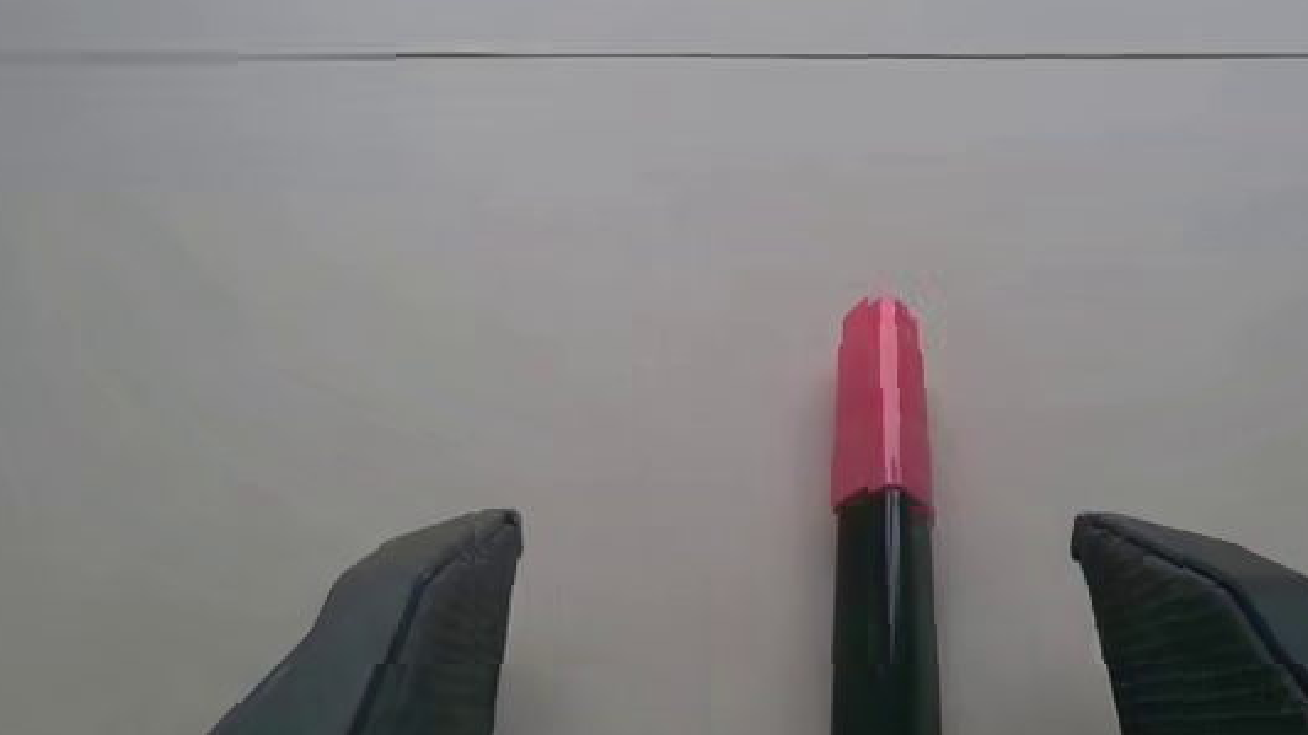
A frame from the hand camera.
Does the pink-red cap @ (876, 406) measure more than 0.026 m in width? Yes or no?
no
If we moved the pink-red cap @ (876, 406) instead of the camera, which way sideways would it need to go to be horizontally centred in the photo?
left
